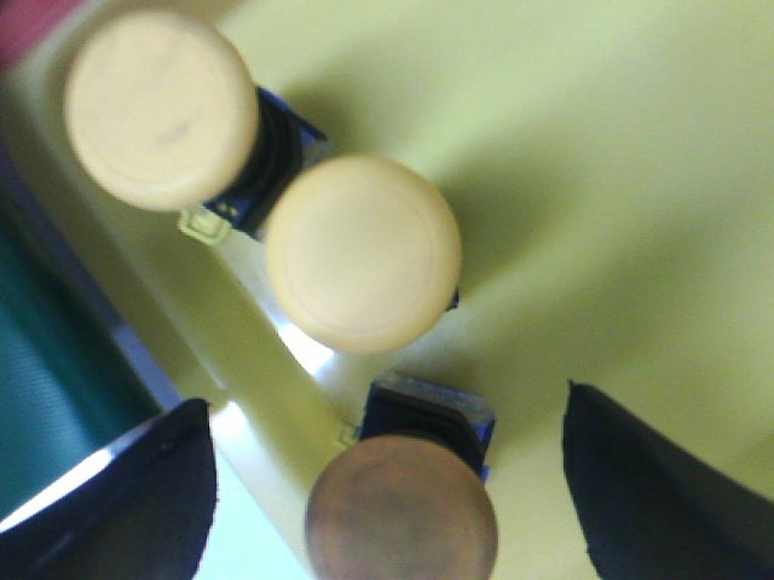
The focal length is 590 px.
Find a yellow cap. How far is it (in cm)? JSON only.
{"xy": [162, 108], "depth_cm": 11.8}
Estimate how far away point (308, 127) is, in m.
0.18
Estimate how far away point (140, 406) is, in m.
0.14
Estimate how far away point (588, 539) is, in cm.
10.5
